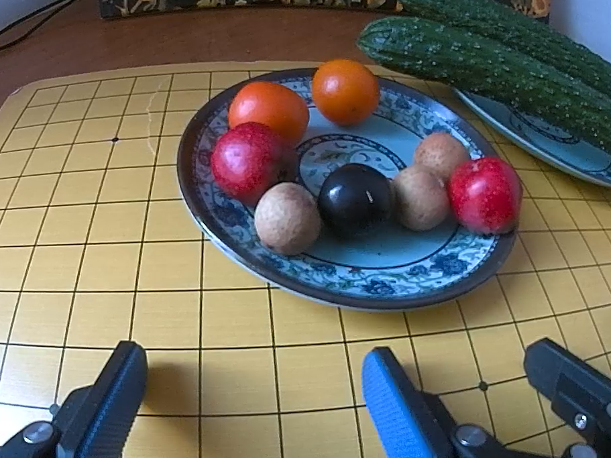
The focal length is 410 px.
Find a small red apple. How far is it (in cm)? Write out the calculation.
Location: (253, 158)
Edges: (217, 184), (282, 139)
Size in the image = √((282 − 217)² + (184 − 139)²) = 79 px
Actual size ≈ 2.9 cm
Depth = focal length × actual size ÷ size in the image = 410 × 2.9 ÷ 79 = 15.1 cm
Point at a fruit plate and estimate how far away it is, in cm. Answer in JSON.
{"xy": [394, 270], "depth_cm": 14.3}
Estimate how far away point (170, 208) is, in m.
0.17
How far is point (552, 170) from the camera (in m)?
0.19
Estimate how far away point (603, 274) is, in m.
0.15
